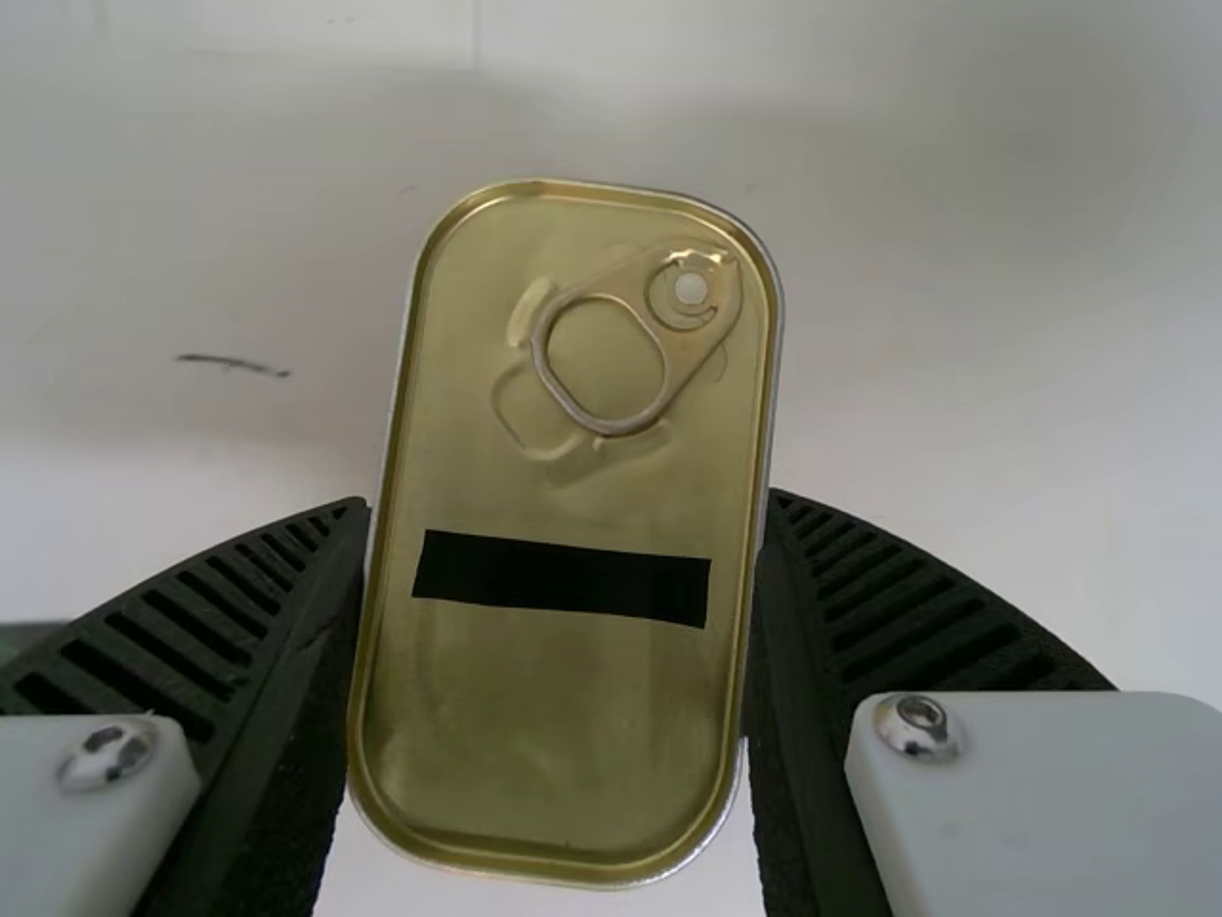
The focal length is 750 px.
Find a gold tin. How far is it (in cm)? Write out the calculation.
Location: (575, 736)
Endpoints: (524, 877), (616, 186)
Size in pixels = sqrt((616 - 524)^2 + (877 - 186)^2) = 697 px
Actual size ≈ 10.5 cm
Distance = focal length * actual size / size in pixels = 750 * 10.5 / 697 = 11.3 cm
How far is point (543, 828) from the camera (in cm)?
10.8
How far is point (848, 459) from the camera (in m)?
0.19
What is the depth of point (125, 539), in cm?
15.5
